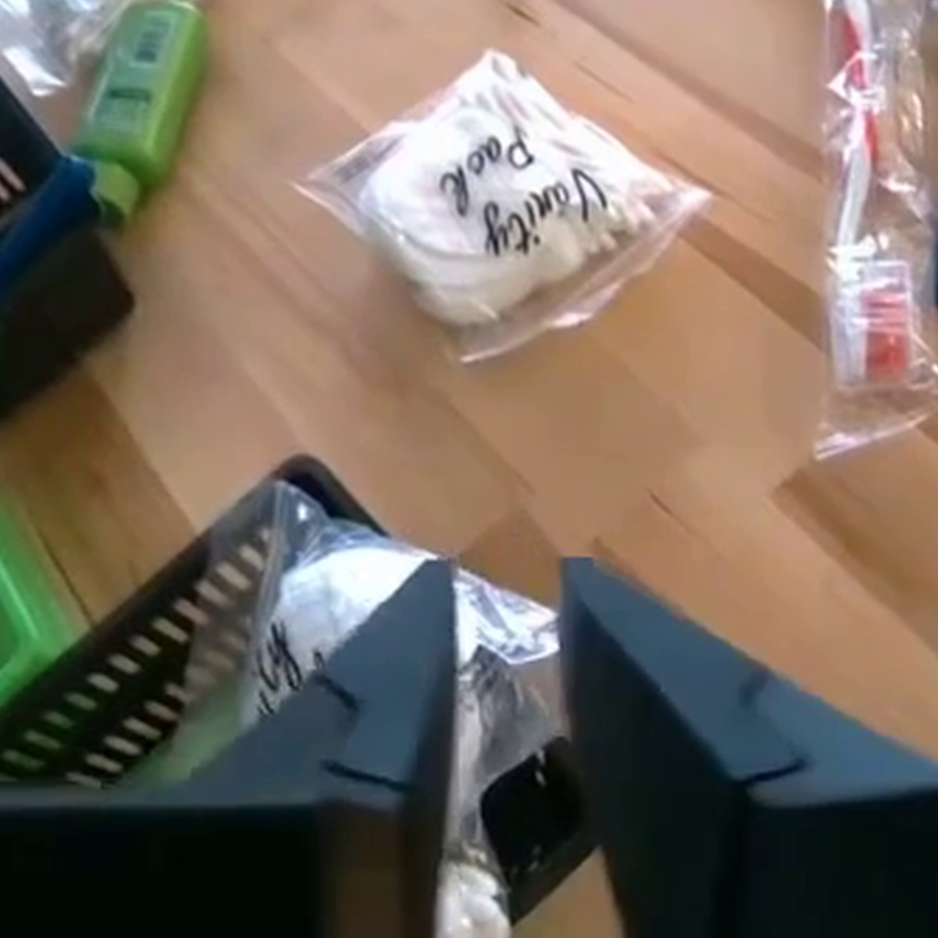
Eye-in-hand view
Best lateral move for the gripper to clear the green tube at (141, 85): right.
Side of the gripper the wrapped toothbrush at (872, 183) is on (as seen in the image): right
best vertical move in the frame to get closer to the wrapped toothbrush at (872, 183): up
